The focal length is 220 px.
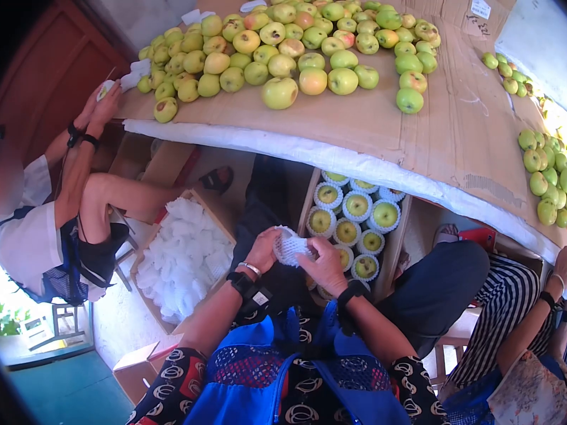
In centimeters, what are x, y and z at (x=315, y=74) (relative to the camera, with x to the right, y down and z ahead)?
(5.8, -28.0, 37.3)

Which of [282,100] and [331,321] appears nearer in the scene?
[331,321]

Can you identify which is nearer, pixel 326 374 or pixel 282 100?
pixel 326 374

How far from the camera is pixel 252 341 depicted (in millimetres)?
257

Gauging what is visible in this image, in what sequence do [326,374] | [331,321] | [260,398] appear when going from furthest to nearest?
[331,321], [326,374], [260,398]

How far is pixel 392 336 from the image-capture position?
11.52 inches

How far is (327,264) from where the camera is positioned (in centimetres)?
41.4

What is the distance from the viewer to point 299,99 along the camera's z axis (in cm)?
41.5

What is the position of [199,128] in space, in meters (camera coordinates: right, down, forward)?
(-0.198, -0.193, 0.451)

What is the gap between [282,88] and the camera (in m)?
0.371

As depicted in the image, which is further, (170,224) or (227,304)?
(170,224)

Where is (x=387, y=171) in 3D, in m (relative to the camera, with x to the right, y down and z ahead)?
(0.192, -0.077, 0.368)

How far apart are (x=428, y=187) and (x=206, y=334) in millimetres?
487

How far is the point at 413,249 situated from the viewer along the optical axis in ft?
2.294

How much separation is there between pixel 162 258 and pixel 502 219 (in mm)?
910

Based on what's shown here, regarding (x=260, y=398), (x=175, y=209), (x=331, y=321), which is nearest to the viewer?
(x=260, y=398)

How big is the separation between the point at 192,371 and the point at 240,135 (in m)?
0.435

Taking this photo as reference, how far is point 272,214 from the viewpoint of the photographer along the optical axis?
538mm

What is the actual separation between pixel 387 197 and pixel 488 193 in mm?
282

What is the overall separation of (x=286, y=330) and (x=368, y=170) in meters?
0.319

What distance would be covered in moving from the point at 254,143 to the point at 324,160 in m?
0.146

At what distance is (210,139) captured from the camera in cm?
45.0

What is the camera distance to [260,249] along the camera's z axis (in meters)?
0.431
